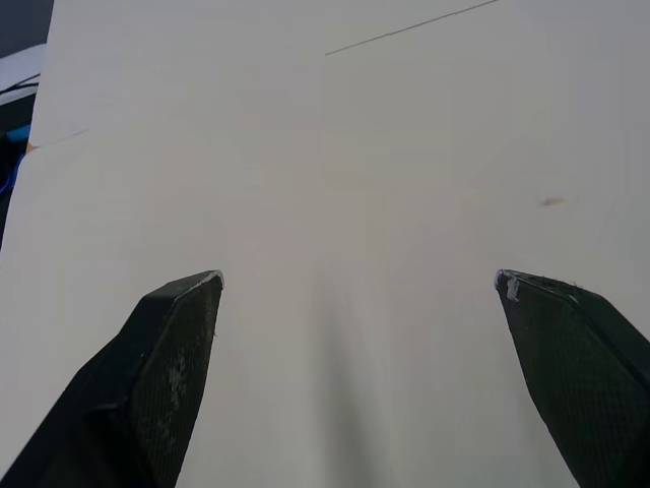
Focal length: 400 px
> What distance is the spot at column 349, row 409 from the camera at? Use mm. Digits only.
169
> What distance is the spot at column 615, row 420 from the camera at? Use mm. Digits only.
62
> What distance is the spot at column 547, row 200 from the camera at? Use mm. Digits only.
199
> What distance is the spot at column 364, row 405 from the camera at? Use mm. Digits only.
168
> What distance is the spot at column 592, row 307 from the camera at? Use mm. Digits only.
71
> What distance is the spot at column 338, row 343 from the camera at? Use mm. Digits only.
182
